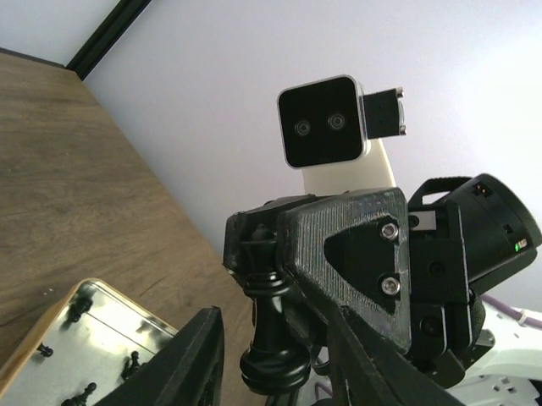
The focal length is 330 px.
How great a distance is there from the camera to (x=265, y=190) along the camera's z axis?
68.7 centimetres

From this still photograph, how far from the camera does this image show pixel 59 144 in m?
0.506

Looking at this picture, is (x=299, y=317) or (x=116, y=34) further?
(x=116, y=34)

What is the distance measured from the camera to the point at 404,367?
0.059m

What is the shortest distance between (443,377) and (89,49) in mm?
823

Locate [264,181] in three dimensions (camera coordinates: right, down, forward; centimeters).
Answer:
(-2.0, -5.0, 68.5)

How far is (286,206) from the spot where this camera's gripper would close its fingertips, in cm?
4.0

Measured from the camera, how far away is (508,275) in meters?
0.224

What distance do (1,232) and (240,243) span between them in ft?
1.270

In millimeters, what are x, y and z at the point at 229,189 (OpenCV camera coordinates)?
(-94, -34, 703)

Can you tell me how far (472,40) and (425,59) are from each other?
3.21 inches

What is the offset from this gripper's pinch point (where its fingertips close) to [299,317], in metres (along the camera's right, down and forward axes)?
(0.009, 0.007, 0.029)

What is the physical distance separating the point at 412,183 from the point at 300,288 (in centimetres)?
60.2

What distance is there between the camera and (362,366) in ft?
0.203

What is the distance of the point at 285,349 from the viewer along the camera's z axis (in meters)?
0.087

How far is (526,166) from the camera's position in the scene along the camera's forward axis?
1.935 feet

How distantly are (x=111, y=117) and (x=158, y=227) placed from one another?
0.326m

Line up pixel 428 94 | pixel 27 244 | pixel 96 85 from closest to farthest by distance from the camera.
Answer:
pixel 27 244 < pixel 428 94 < pixel 96 85

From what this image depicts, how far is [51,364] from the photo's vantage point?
1.008ft

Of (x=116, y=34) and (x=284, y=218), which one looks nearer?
(x=284, y=218)

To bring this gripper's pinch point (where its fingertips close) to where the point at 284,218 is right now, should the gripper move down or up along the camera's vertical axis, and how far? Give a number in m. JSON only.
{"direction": "up", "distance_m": 0.031}

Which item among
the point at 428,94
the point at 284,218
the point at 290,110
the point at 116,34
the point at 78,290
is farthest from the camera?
the point at 116,34

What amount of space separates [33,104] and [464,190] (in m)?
0.602

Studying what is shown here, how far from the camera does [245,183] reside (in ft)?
2.277

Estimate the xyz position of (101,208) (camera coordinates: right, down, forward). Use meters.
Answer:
(-0.258, 0.004, 0.492)

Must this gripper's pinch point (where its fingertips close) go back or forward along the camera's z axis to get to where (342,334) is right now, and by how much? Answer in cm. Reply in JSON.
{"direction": "back", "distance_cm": 1.9}

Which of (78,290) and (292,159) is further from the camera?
(78,290)
